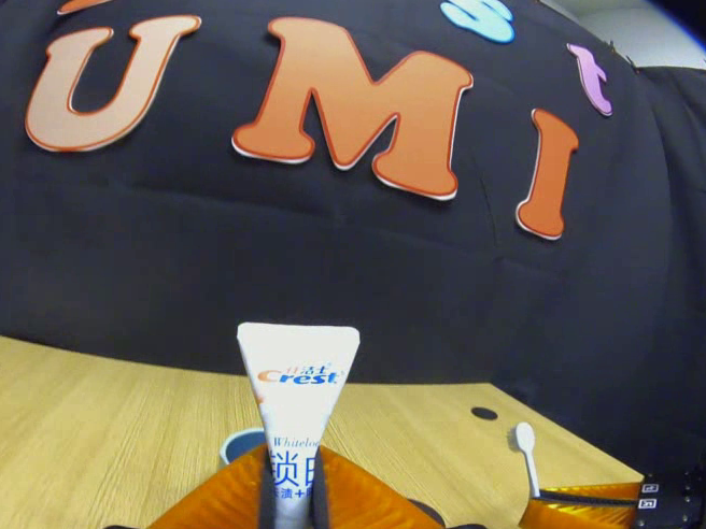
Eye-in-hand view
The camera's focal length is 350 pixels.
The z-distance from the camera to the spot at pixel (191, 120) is 51 cm.
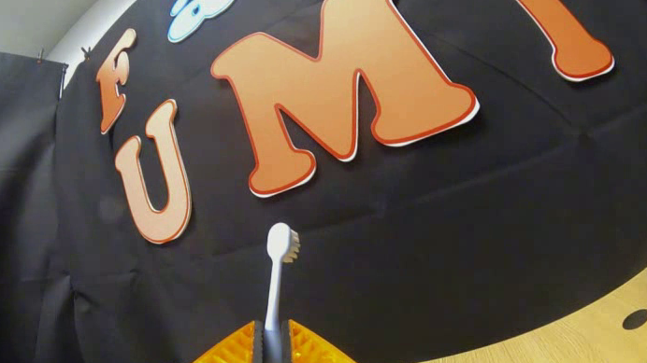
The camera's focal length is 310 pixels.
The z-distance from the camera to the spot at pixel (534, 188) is 31 cm.
